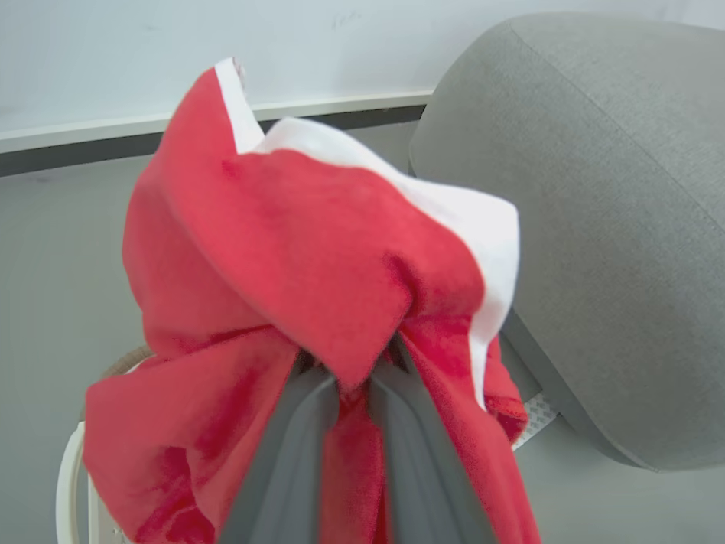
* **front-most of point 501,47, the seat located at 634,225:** seat located at 634,225
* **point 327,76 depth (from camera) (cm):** 66.6
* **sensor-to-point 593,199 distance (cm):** 38.9
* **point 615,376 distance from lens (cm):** 41.0
